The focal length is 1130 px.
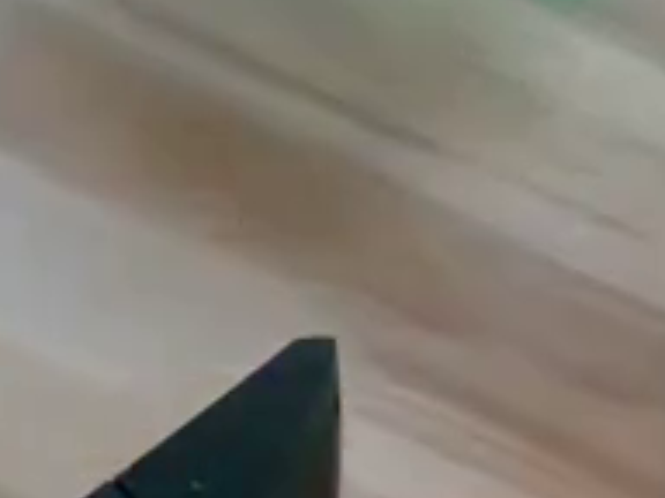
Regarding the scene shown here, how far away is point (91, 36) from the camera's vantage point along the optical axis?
0.933ft

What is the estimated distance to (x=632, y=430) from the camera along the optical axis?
30.7cm

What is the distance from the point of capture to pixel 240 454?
0.079 meters

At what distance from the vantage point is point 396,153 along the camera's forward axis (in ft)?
0.963

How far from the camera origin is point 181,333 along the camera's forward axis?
0.294 meters

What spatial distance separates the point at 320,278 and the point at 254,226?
0.022 metres

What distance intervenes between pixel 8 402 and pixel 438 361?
110 mm

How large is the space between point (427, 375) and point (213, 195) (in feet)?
0.243

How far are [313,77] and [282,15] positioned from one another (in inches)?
0.70

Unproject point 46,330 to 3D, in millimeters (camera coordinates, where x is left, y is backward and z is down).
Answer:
(71, -291, 20)

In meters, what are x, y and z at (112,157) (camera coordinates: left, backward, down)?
(0.055, -0.288, -0.024)

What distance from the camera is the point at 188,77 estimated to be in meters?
0.287

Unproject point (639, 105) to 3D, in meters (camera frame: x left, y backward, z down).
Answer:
(-0.083, -0.297, -0.039)

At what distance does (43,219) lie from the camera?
0.946ft

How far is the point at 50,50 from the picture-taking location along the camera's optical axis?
0.932ft

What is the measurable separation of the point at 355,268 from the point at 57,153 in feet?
0.265

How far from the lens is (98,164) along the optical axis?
0.288m
